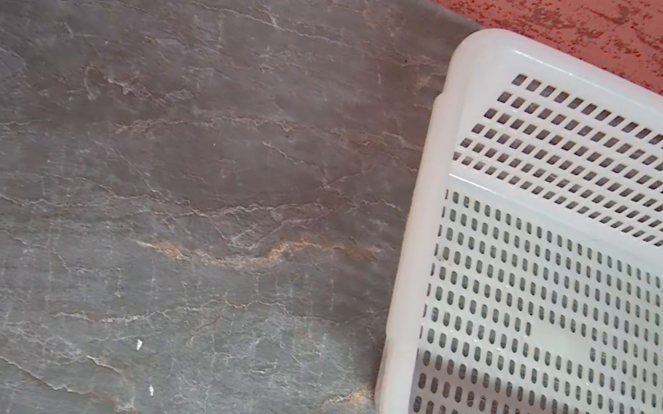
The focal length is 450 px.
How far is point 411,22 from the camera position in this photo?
17.68 inches

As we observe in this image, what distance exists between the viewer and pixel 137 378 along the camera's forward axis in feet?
0.866

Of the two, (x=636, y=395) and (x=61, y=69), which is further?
(x=636, y=395)

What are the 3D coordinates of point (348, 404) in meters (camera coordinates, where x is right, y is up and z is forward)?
(0.011, -0.129, 0.304)

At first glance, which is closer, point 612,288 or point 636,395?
point 636,395

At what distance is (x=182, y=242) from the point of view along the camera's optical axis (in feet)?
1.005

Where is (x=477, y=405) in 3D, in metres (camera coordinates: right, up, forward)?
(0.103, -0.135, 0.328)

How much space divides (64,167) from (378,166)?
239 mm

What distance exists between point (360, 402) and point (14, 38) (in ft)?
1.167

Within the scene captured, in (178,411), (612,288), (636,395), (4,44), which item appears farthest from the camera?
(612,288)

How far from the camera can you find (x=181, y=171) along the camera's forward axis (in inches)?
12.81

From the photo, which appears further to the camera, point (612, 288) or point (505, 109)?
point (612, 288)

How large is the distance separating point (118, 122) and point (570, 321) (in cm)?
37.8

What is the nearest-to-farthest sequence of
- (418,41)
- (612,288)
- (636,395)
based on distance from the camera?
1. (636,395)
2. (612,288)
3. (418,41)

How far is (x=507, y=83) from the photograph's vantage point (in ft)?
1.088

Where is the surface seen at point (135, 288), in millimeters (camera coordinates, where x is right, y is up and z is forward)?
(-134, -52, 284)

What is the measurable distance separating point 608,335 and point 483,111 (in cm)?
19.8

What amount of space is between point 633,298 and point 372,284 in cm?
22.5

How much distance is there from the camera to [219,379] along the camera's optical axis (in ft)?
0.922

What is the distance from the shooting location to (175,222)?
1.017 feet

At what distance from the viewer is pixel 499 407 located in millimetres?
333

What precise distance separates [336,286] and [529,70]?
181 millimetres

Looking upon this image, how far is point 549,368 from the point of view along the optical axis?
35.8 cm
